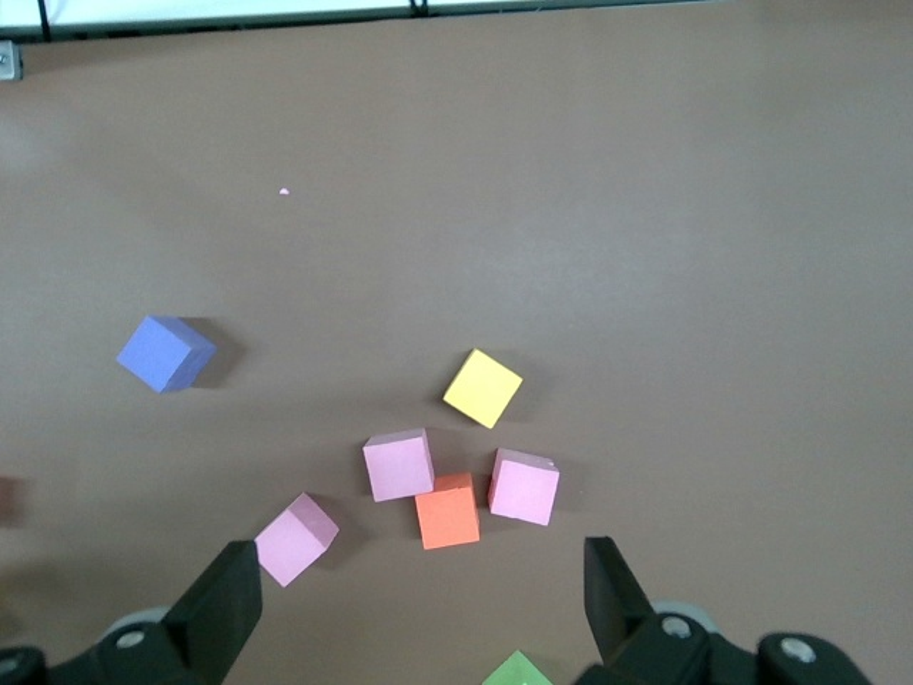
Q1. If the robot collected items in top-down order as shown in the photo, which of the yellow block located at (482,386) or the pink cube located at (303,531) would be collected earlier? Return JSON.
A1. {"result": "the yellow block"}

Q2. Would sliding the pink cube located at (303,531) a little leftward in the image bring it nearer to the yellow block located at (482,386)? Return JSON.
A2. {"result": "no"}

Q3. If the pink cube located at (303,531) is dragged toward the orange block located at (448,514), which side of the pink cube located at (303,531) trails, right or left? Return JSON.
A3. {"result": "left"}

